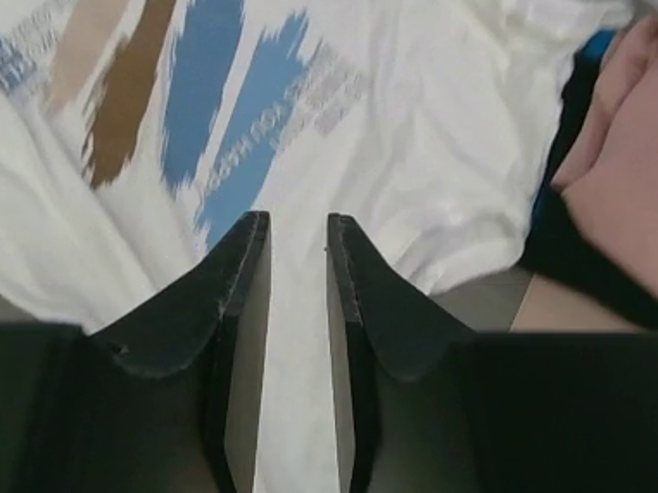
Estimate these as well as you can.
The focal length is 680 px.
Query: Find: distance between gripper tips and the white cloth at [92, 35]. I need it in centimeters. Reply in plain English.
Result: 38.6 cm, roughly.
